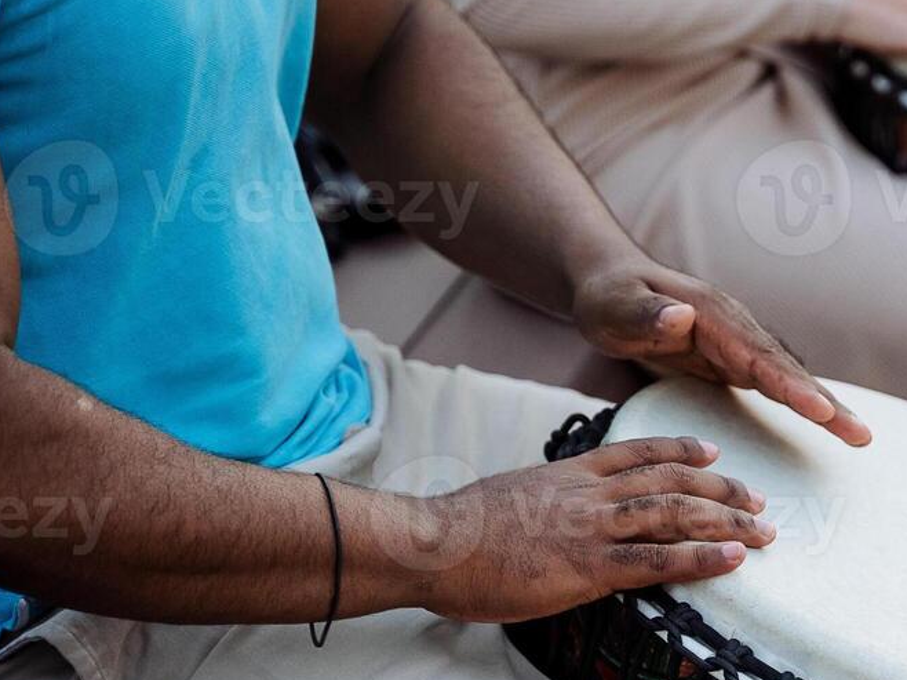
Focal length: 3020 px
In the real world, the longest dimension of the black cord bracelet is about eight centimetres.
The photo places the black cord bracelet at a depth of one hundred forty-four centimetres.
